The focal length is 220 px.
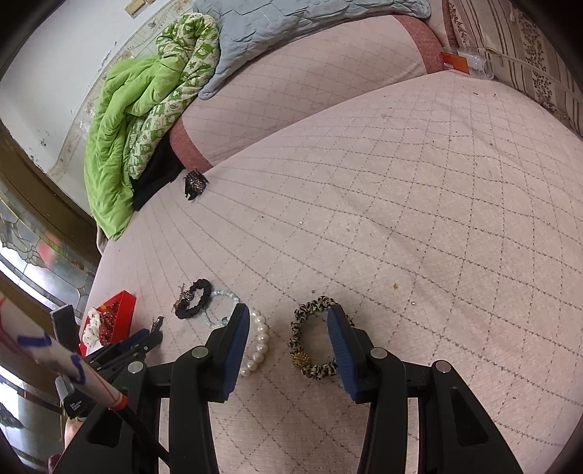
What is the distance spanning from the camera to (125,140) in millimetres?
545

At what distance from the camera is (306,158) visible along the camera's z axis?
31.9cm

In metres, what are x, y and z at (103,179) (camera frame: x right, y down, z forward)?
(-0.619, -0.243, 0.532)

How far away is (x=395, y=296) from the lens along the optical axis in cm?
15.5

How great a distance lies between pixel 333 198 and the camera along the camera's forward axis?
0.244m

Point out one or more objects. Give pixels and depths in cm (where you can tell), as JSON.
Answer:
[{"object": "white sleeve", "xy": [54, 353]}, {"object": "leopard scrunchie", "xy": [297, 328], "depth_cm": 17.6}, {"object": "pearl bracelet", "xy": [261, 339]}]

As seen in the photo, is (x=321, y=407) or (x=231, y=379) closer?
(x=231, y=379)

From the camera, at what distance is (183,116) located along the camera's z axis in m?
0.477

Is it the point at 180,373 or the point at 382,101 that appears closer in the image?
the point at 180,373

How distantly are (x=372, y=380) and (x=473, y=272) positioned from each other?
131 millimetres

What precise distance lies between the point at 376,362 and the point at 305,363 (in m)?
0.095

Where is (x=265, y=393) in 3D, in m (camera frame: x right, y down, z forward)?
(-0.018, 0.116, 0.158)

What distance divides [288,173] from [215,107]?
0.328 meters

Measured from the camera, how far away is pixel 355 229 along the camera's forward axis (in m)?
0.208

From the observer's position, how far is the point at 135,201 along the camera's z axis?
635 millimetres

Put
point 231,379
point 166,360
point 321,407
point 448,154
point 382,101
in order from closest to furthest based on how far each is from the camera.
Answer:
point 231,379 < point 321,407 < point 448,154 < point 166,360 < point 382,101

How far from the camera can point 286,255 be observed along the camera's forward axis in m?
0.234

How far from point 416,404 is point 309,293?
13.0cm
